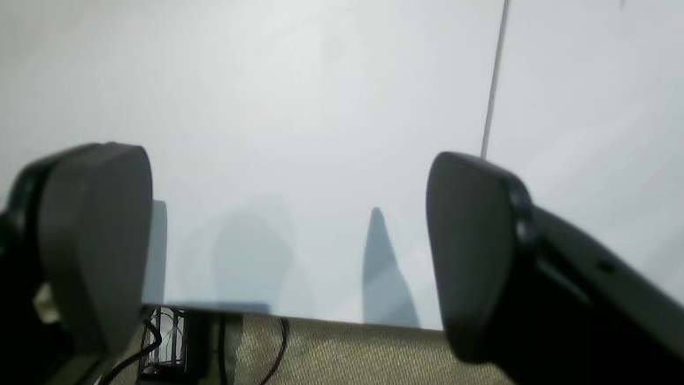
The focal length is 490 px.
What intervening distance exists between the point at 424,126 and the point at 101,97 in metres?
0.096

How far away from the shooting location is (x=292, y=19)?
5.69 inches

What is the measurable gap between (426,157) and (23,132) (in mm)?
119

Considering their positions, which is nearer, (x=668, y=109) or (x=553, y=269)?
(x=553, y=269)

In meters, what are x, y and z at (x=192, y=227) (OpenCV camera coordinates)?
(-0.045, 0.010, 0.142)

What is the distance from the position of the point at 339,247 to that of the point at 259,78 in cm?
5.6

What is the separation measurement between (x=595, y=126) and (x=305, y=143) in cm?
9.1

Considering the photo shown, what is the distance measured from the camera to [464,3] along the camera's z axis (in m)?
0.154

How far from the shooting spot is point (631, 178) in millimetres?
167

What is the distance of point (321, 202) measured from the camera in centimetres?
14.9

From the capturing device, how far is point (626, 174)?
167 mm

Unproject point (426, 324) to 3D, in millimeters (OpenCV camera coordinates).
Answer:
(26, 42, 157)

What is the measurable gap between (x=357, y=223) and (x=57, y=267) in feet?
0.318

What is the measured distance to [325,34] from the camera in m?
0.146

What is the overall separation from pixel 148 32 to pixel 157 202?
0.049 metres

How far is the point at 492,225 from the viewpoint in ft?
0.258

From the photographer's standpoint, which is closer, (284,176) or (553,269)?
(553,269)

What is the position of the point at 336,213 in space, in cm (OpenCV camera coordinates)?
(-0.2, 0.7, 15.0)

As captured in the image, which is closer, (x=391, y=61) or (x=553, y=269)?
(x=553, y=269)

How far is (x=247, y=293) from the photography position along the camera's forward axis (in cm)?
14.6

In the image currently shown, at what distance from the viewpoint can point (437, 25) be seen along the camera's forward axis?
0.153 meters
